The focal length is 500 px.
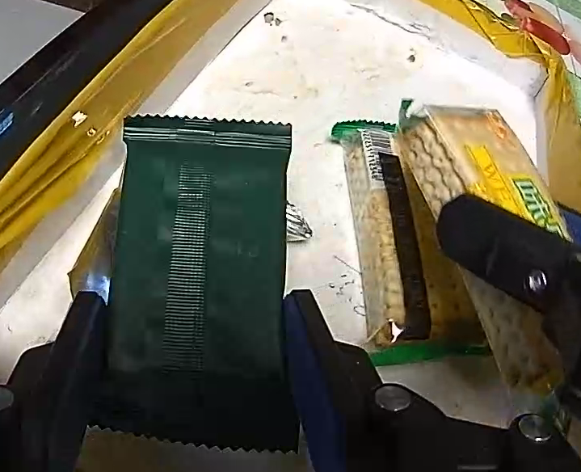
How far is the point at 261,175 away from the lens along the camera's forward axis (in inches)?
5.60

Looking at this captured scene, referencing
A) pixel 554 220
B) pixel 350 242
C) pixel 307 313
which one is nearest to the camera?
pixel 307 313

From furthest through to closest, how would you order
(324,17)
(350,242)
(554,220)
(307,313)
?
1. (324,17)
2. (350,242)
3. (554,220)
4. (307,313)

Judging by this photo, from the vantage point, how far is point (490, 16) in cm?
26.6

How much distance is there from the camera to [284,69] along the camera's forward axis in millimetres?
242

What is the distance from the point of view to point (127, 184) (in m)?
0.132

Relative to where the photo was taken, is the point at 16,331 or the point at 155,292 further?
the point at 16,331

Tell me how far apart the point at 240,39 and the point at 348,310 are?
0.152 m

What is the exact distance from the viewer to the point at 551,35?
363mm

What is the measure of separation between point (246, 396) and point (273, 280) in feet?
0.099

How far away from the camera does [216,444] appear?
4.37 inches

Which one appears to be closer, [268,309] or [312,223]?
[268,309]

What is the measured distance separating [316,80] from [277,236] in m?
0.135

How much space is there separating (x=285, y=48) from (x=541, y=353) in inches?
7.77

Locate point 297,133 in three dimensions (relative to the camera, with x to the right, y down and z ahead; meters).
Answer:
(0.004, -0.045, 0.220)

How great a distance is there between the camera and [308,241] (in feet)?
0.627

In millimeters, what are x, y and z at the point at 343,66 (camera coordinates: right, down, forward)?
(30, -89, 255)

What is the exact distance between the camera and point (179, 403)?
110mm

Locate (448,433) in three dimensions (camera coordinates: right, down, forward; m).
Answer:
(0.027, 0.033, 0.075)

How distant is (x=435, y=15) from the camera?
0.276 m

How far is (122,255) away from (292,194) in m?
0.093

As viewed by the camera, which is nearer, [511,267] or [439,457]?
[439,457]

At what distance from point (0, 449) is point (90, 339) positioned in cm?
3.6
